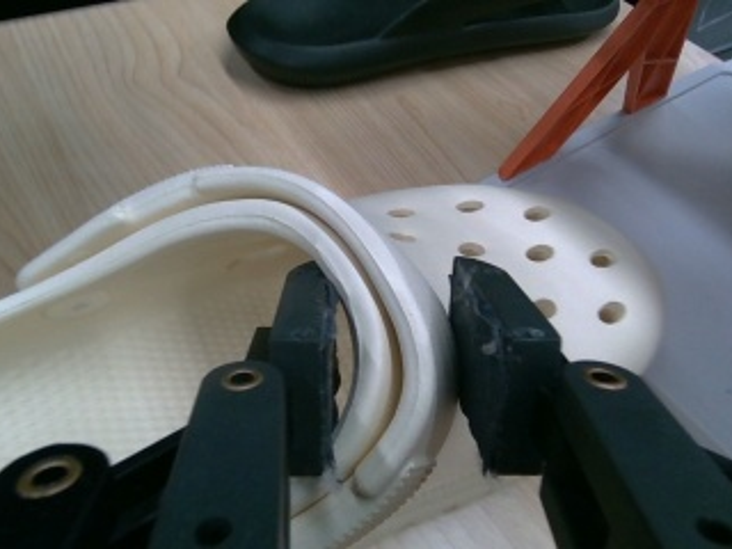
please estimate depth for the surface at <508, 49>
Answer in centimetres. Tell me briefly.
Somewhere near 33.9 cm.
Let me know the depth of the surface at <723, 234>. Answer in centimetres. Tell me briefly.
Roughly 24.4 cm from the viewpoint.
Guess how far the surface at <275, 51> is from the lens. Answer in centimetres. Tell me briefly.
Depth: 26.8 cm.
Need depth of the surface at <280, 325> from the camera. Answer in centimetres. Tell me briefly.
The surface at <280, 325> sits about 7.7 cm away.
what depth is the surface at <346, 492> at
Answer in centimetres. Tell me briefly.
Somewhere near 8.0 cm.
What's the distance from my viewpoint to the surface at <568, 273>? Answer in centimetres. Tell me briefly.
I'd estimate 14.5 cm.
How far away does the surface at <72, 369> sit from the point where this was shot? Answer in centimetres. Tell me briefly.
About 13.6 cm.
